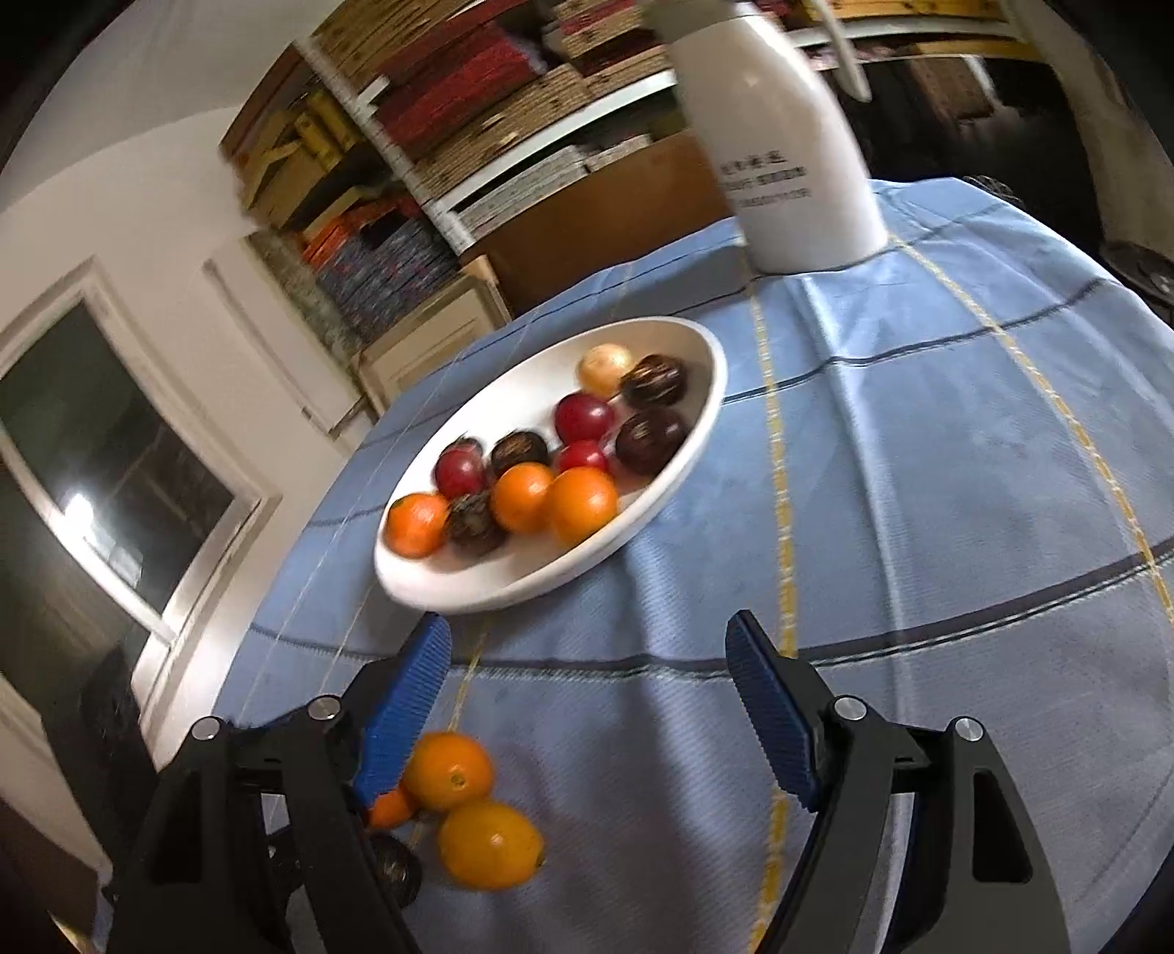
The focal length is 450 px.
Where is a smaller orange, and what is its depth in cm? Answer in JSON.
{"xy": [519, 492], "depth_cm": 23.2}
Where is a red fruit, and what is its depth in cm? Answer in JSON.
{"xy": [580, 415], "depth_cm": 26.2}
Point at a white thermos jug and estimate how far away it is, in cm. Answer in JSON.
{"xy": [776, 137], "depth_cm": 24.1}
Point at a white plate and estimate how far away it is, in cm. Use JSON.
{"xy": [446, 581], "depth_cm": 25.7}
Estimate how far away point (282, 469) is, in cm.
122.1
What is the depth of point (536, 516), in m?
0.232
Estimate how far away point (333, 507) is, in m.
0.539
